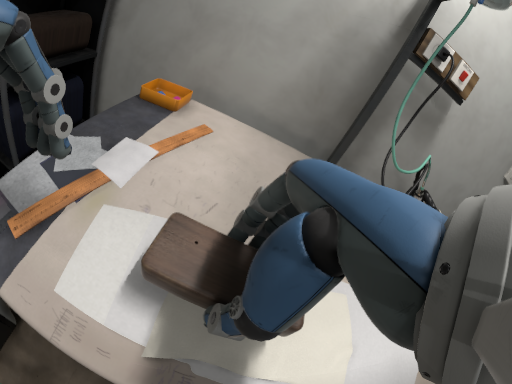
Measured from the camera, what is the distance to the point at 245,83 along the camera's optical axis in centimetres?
74.0

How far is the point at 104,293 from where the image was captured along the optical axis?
0.771ft

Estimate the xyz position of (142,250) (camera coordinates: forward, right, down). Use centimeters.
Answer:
(30.3, -16.0, 8.3)

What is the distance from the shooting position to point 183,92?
2.194 feet

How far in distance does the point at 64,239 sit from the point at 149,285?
0.142m

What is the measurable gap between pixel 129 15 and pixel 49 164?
0.701 metres

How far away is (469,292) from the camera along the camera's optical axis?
0.136ft

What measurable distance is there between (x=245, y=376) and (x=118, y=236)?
0.842 feet

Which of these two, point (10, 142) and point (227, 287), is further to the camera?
point (10, 142)

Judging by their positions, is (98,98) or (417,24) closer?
(417,24)

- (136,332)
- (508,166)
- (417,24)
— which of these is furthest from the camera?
(508,166)

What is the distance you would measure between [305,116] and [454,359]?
2.621ft

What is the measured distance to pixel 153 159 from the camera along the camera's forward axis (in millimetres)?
443

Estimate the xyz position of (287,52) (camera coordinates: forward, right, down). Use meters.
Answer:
(0.653, 0.099, -0.438)

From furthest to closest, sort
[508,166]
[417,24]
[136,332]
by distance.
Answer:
[508,166]
[417,24]
[136,332]

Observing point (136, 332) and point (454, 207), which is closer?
point (136, 332)

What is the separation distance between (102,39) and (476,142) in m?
1.536

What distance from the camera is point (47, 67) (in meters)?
0.129

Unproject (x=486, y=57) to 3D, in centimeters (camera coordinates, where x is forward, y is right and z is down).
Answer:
(45.0, 81.1, -47.3)

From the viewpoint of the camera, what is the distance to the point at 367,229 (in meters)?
0.088

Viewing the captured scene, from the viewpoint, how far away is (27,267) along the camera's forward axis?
0.195 metres

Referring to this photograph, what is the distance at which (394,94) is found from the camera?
64.8 cm

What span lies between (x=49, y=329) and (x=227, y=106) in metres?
0.797
